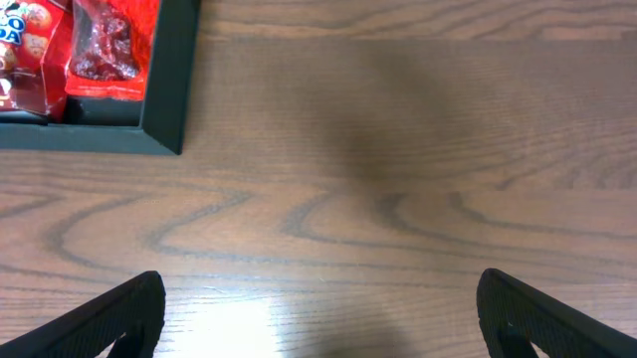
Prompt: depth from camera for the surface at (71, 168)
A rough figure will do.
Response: It's about 33 cm away.

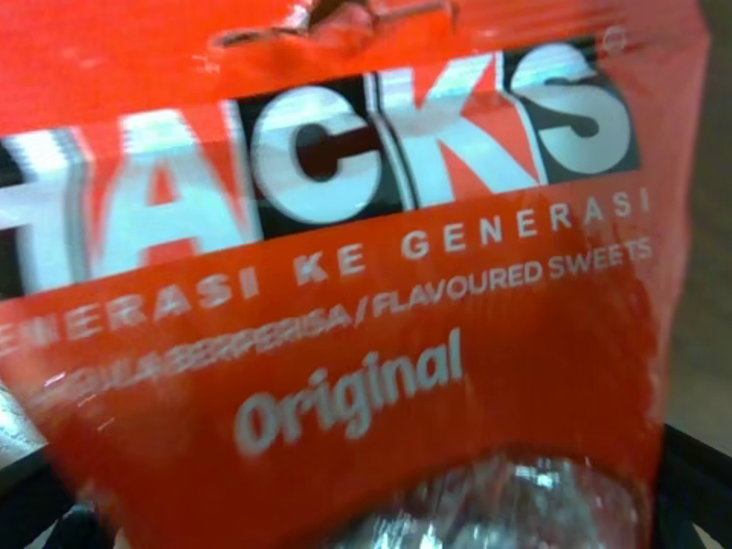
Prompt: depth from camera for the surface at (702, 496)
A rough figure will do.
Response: It's about 7 cm away.

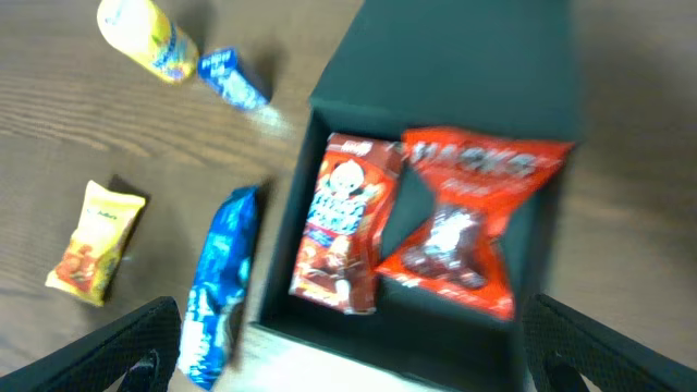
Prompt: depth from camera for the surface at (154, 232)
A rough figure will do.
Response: It's about 39 cm away.

